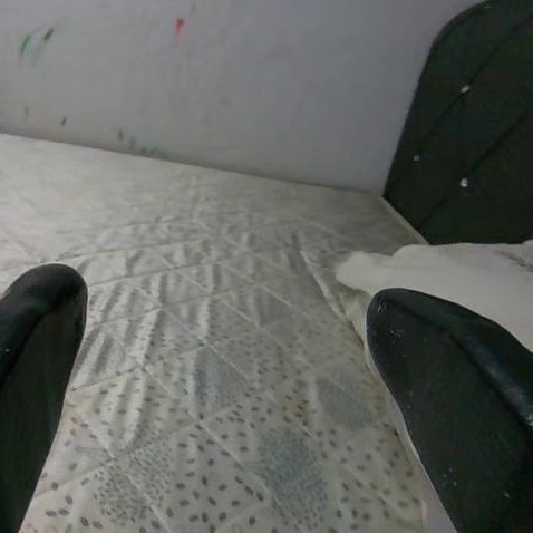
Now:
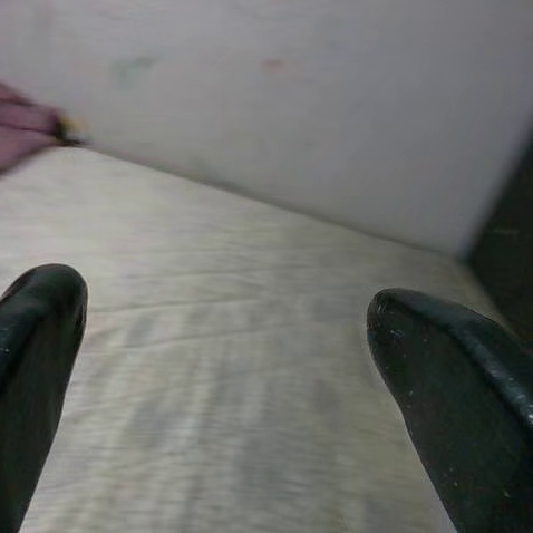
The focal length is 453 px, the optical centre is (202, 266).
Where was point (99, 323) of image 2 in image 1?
hidden
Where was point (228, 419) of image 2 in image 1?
[179, 338]
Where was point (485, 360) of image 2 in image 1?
on the gripper
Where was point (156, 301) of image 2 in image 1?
[92, 250]
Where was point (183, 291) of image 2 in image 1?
[119, 240]
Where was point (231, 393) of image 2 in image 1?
[179, 316]
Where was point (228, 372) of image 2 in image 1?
[174, 300]
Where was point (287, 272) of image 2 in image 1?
[221, 217]
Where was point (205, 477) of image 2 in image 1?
[163, 387]
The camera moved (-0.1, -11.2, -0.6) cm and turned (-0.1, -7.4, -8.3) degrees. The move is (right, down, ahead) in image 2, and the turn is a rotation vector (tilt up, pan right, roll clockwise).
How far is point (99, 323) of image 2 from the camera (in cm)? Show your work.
Match in image 1: hidden, so can't triangulate
Depth by eye ~ 72.0 cm
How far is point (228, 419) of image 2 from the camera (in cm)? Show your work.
Match in image 1: (179, 338)
Lens distortion: small
Corrected for the turn = (179, 338) rotated by (0.1, 7.4, 8.3) degrees = (227, 337)
Parallax in y = 337 - 419 = -82 px
Pixels from centre = 337 - 266 = 71 px
Depth = (focal length * move down - pixels from centre * move ahead) / parallax = (453 * (-11.2) - 71 * (-0.6)) / (-82) = (-5073.6 - (-42.6)) / (-82) = -5031 / (-82) = 61.4 cm
